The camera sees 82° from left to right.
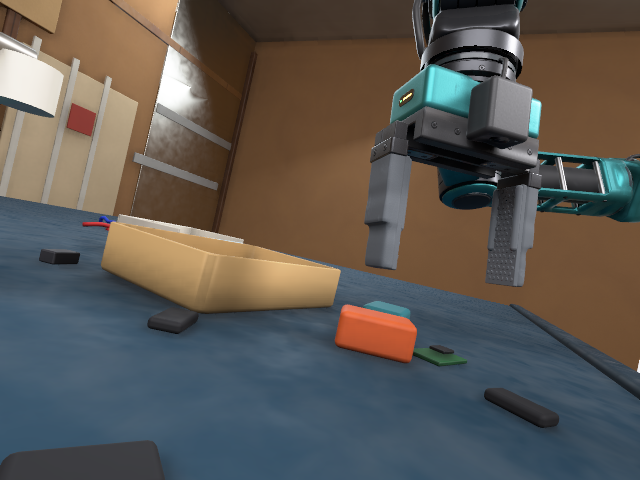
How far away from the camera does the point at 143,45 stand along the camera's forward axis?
2.19 m

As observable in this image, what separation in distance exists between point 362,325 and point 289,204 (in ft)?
8.45

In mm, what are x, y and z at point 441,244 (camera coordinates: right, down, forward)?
(781, 29, 2364)

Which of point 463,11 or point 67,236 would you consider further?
point 67,236

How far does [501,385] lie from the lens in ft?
0.91

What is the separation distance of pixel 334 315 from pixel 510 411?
0.22m

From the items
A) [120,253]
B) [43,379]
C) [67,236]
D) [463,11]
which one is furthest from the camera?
[67,236]

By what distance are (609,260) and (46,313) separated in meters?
2.51

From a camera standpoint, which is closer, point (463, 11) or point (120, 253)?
point (463, 11)

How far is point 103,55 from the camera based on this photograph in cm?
199.5

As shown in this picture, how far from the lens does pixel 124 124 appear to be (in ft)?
7.10

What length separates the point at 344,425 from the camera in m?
0.16

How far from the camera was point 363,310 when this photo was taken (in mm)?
301

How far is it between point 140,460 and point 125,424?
0.03m

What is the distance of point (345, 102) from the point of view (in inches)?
107.24

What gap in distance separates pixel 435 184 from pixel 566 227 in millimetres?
780

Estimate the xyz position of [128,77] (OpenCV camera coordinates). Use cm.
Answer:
(-111.8, -94.9, 214.7)

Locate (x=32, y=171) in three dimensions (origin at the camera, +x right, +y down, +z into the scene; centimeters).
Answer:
(-139.2, -33.2, 178.0)

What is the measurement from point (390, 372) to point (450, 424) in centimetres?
6.8

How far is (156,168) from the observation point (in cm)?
242.0

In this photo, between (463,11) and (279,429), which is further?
(463,11)

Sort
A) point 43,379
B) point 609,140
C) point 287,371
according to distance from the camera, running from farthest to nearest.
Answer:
point 609,140, point 287,371, point 43,379

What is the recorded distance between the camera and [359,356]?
0.27 meters
